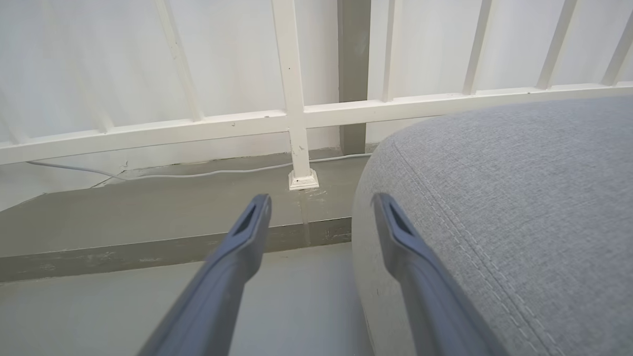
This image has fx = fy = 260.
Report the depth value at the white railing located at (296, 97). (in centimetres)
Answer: 52.2 cm
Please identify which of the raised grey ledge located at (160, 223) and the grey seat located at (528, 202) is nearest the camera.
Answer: the grey seat
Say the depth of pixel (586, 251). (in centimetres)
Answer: 12.0 cm
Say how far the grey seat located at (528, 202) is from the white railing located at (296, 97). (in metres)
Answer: 0.444 m
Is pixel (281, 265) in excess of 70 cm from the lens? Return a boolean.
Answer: false
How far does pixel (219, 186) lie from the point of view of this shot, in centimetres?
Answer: 65.3 cm
